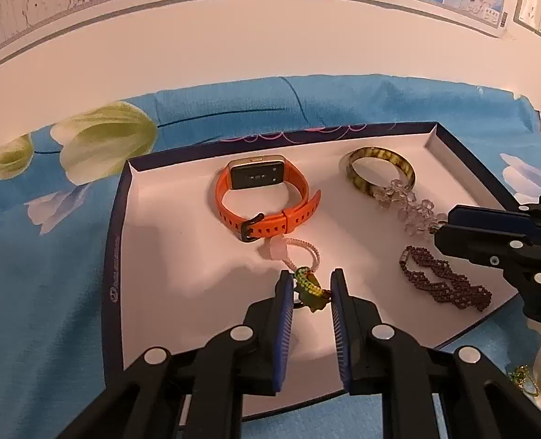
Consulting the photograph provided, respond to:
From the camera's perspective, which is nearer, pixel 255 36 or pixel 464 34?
pixel 255 36

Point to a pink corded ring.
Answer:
(302, 250)

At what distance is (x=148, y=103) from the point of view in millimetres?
247

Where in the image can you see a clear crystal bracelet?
[414,208]

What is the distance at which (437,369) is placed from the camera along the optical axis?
0.062 m

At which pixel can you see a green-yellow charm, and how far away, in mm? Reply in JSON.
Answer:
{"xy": [307, 286], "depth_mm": 112}

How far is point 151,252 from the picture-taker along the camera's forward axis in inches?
7.04

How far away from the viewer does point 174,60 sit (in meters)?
0.236

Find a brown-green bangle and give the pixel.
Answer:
[379, 173]

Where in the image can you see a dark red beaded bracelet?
(444,282)

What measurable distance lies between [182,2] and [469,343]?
34.9 cm

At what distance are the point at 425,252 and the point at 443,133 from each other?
0.144m

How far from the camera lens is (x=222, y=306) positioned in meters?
0.157

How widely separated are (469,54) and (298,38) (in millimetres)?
266

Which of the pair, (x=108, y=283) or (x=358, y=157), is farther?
(x=358, y=157)

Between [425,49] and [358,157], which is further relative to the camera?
[425,49]

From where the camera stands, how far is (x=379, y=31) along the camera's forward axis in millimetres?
253

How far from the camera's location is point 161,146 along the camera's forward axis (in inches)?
10.68

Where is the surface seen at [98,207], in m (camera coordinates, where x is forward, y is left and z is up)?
(0.206, 0.144, 0.008)

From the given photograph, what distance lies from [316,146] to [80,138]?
239 millimetres

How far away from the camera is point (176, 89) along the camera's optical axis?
255 millimetres

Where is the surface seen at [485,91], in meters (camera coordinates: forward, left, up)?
(0.323, -0.337, 0.204)

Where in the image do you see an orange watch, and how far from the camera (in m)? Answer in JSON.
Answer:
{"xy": [261, 196], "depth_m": 0.213}
